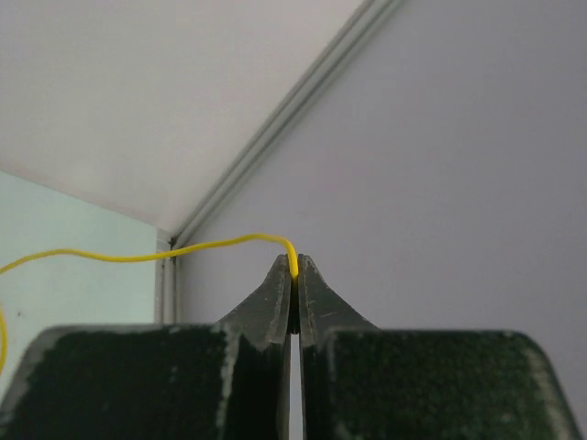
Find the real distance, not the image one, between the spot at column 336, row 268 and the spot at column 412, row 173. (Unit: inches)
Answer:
Looks like 5.5 in.
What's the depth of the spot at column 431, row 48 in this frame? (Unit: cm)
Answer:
Its depth is about 44.5 cm.
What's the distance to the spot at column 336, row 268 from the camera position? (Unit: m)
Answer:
0.427 m, roughly.
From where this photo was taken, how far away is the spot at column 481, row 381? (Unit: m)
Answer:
The depth is 0.031 m.
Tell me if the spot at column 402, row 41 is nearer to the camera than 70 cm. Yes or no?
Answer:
yes
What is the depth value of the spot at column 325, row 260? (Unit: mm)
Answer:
Its depth is about 444 mm.
